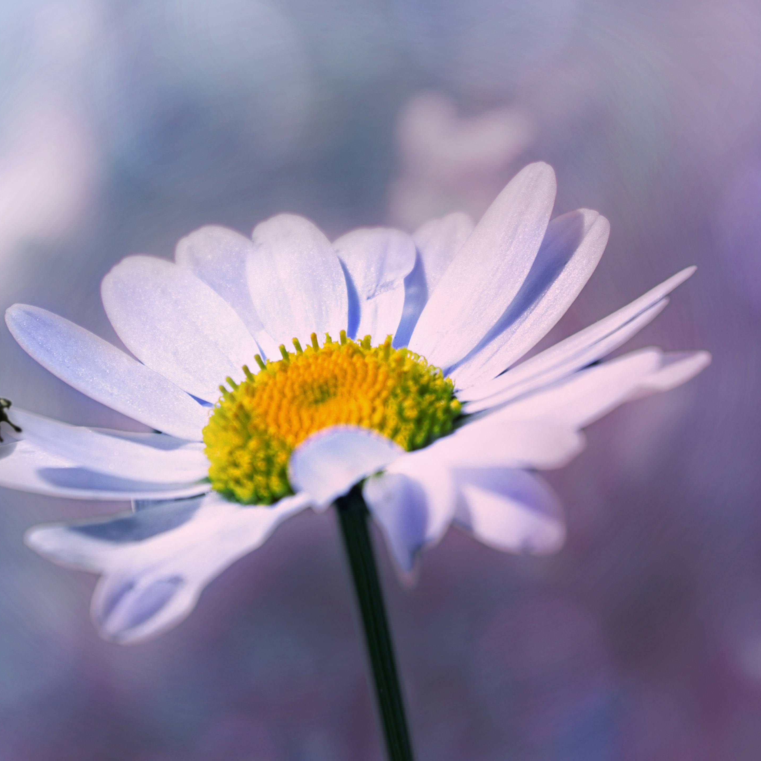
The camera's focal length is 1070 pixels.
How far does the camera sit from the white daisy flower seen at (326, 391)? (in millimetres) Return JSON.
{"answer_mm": 69}

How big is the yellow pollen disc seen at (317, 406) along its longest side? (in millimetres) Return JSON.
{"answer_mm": 16}

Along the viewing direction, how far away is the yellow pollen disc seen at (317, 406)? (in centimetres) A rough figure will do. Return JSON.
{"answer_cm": 7}

